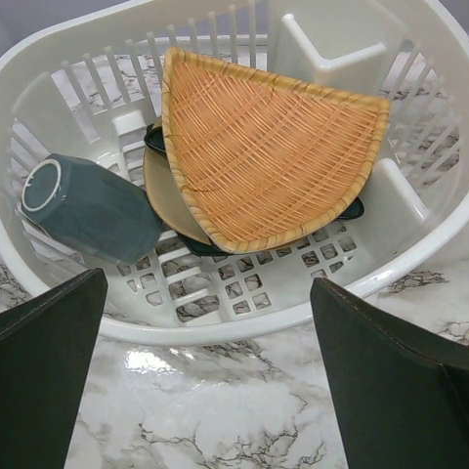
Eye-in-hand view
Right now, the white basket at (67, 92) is 35.0 cm from the gripper tips.
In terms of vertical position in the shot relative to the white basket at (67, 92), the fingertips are further down.
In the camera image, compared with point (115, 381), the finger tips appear higher.
